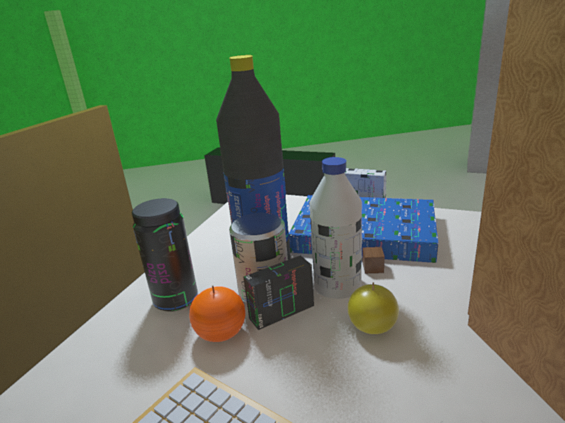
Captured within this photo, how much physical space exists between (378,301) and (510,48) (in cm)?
28.8

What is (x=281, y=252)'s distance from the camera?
0.561 m

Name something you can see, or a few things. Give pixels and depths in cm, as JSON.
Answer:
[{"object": "block", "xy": [373, 260], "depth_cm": 62.3}, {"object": "bottle", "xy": [251, 147], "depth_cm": 56.9}, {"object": "jar", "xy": [164, 254], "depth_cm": 54.4}, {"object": "can", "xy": [256, 244], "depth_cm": 53.8}]

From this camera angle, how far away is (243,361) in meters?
0.495

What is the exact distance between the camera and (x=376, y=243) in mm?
657

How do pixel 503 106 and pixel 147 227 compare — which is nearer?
pixel 503 106

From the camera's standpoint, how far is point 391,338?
510 mm

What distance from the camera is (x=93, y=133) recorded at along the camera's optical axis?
0.990 m

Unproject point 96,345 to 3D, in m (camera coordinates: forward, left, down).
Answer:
(0.538, 0.234, 0.169)

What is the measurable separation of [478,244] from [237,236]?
286 mm

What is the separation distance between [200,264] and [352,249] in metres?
0.265

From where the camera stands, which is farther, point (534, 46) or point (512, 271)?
point (512, 271)

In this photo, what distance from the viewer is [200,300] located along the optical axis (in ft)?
1.664

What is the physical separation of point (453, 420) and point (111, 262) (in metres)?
0.904

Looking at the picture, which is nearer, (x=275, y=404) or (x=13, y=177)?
(x=275, y=404)

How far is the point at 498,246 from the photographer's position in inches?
17.31

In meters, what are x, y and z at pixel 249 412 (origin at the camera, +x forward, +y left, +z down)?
(0.411, 0.032, 0.193)

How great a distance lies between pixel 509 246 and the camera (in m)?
0.425
